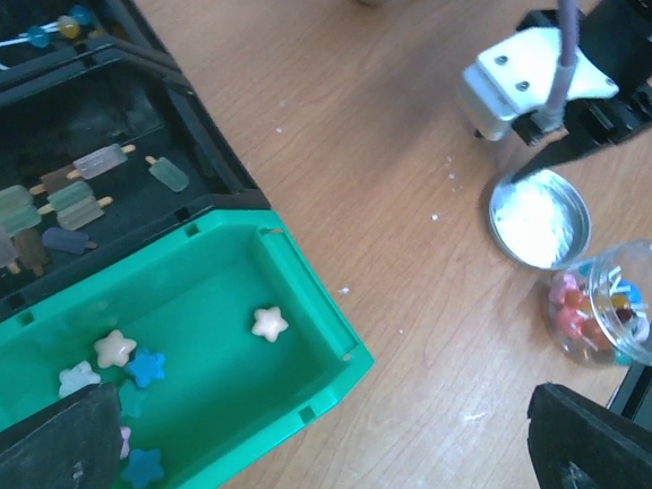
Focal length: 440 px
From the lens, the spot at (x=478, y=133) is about 37.3 cm away.
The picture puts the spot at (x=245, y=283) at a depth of 30.4 cm.
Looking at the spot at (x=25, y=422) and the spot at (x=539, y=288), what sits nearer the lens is the spot at (x=25, y=422).
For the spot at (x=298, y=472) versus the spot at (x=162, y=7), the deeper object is the spot at (x=162, y=7).
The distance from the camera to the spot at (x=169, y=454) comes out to 26.4 cm.
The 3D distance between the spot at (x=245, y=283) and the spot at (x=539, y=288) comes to 22.5 cm.
